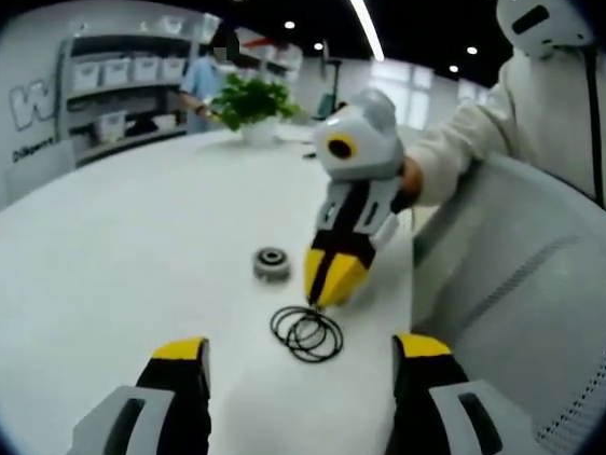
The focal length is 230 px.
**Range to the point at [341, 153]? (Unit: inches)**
It's 7.8 in away.

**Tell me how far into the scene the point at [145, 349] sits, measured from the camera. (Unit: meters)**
Close to 0.136 m.

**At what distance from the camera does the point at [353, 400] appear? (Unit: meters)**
Around 0.129 m.

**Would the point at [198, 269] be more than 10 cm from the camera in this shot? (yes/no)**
yes

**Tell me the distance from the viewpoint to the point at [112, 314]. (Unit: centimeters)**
I'd estimate 15.4 cm.

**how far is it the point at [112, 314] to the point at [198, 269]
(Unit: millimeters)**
Best guess: 113 mm.

